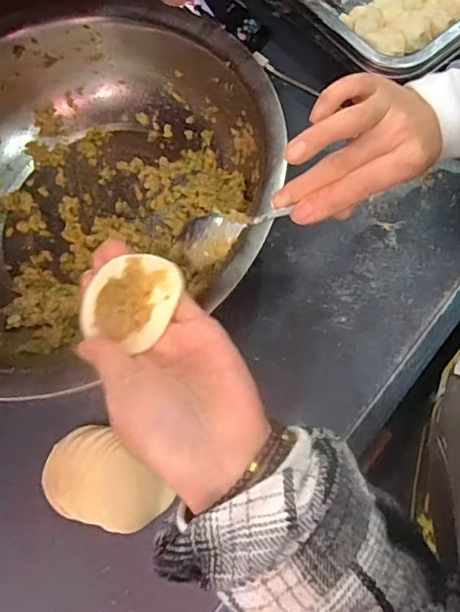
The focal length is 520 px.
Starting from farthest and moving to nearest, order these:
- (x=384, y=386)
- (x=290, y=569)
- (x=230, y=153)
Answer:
(x=230, y=153) → (x=384, y=386) → (x=290, y=569)

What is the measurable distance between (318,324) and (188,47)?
0.898 ft

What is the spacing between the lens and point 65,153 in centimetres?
53.1

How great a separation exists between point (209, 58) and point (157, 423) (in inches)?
12.87

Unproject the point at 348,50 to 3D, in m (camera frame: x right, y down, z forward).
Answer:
(0.109, -0.238, 0.439)

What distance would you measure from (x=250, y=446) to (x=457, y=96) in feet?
0.888

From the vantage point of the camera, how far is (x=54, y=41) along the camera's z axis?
47.9cm

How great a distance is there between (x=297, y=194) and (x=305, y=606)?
0.212m

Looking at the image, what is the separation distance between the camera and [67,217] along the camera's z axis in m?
0.505

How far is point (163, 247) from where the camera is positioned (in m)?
0.468

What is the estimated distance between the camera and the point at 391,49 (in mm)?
450

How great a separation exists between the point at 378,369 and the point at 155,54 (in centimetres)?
34.9

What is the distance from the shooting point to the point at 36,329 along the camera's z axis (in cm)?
46.9

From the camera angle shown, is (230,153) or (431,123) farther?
(230,153)

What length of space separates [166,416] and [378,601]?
13.3 cm

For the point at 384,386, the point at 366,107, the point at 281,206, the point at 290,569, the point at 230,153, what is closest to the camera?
the point at 290,569

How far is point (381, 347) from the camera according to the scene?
1.399 feet

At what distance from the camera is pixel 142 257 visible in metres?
0.323

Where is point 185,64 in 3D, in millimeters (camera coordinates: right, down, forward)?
(-41, -231, 468)

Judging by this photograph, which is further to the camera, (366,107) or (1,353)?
(1,353)

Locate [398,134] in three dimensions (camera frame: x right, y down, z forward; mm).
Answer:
(105, -107, 298)

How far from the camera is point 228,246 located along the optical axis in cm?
32.1

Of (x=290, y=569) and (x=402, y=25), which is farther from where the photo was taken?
(x=402, y=25)
